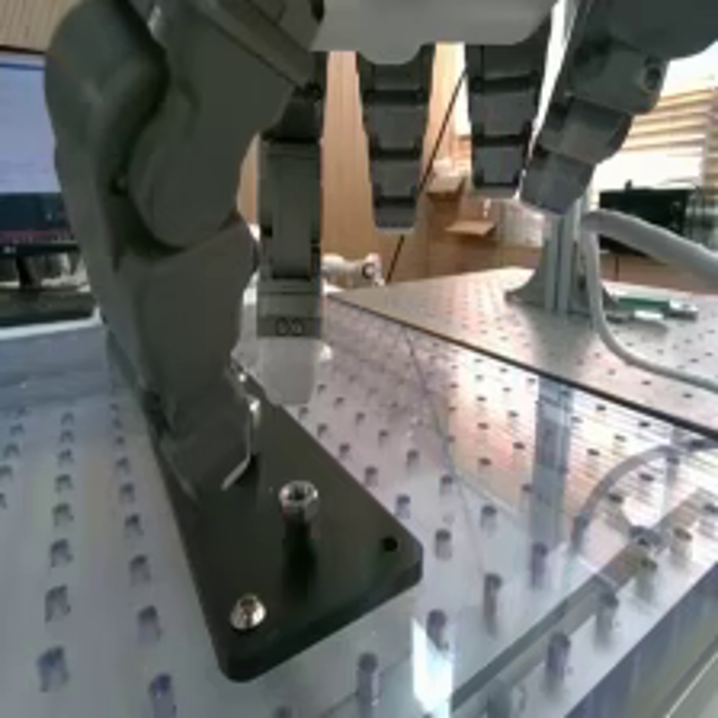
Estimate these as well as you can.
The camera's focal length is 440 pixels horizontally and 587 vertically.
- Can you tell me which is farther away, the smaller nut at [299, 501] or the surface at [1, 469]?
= surface at [1, 469]
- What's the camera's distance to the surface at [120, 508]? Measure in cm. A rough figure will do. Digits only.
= 18
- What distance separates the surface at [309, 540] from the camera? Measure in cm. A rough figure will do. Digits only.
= 15
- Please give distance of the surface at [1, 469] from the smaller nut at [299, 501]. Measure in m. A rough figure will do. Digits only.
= 0.17
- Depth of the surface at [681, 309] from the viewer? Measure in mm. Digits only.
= 462
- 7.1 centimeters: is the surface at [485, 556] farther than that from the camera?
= yep
